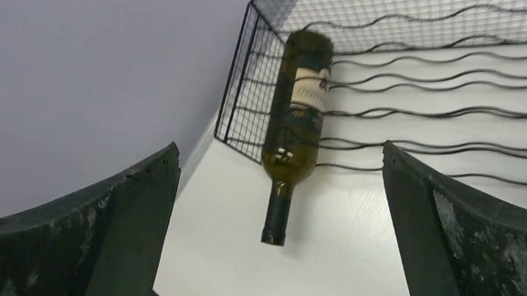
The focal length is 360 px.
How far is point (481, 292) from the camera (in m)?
0.071
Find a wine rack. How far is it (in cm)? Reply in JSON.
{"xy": [459, 65], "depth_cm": 48.5}
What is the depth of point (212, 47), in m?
0.611
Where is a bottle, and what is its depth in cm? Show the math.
Location: (297, 111)
Endpoints: (273, 244), (311, 31)
Span in pixels = sqrt((311 - 273)**2 + (244 - 31)**2) = 216 px
Real span ~ 28.9 cm
Depth = focal length * real span / span in pixels = 360 * 28.9 / 216 = 48.2 cm
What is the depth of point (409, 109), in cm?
48.6
